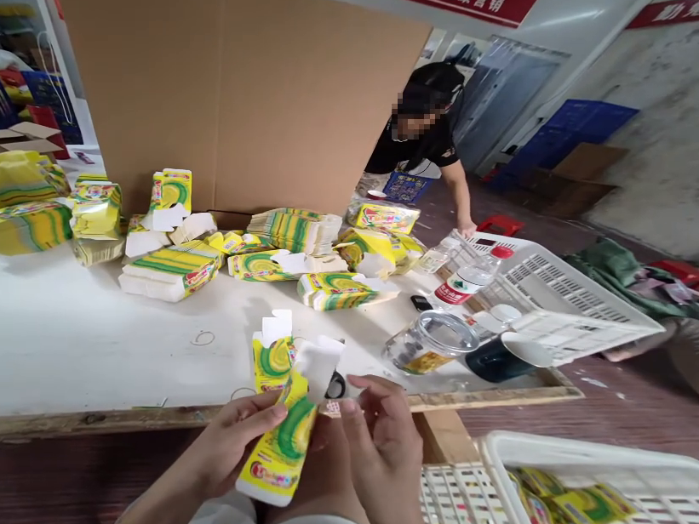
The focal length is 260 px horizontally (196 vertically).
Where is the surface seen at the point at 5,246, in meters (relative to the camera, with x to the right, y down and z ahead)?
(-0.666, -0.039, 0.366)

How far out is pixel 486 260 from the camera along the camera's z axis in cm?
62.0

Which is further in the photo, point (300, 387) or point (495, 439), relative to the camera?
point (495, 439)

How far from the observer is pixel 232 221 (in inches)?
26.07

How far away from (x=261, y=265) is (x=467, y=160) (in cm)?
640.6

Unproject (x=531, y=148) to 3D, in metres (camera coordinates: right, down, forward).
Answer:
(2.631, -2.301, 4.750)

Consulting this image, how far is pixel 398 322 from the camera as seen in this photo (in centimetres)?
62.6

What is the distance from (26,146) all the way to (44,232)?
54.4 cm

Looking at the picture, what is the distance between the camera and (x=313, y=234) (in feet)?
1.732

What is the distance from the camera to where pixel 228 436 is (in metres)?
0.219

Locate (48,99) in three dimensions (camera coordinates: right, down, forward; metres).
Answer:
(-2.588, -1.908, 1.670)

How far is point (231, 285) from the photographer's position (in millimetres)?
535

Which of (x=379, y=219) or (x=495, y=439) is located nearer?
(x=495, y=439)

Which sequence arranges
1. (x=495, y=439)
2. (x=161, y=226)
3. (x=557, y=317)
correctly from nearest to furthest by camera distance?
1. (x=161, y=226)
2. (x=495, y=439)
3. (x=557, y=317)

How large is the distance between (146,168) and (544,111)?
6594 millimetres

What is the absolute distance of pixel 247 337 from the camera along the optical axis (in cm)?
44.5

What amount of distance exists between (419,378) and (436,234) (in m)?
2.595

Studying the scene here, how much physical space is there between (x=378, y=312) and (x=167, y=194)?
0.565m

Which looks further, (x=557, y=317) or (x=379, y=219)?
(x=557, y=317)

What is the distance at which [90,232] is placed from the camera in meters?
0.374

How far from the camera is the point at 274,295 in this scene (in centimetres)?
55.7

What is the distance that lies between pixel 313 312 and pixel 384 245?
10.96 inches

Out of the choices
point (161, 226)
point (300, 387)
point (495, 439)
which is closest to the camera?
point (300, 387)
